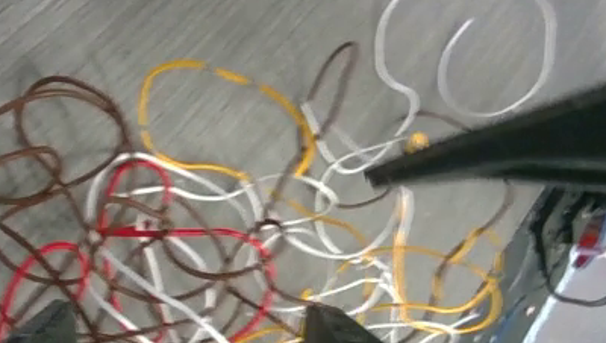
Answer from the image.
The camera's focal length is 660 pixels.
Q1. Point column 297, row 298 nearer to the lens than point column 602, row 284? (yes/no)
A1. Yes.

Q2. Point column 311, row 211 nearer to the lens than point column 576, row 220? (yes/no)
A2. Yes.

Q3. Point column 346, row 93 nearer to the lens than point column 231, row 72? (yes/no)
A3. No.

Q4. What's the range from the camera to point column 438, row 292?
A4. About 16.8 in.

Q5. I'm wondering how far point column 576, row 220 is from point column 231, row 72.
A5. About 15.6 in.

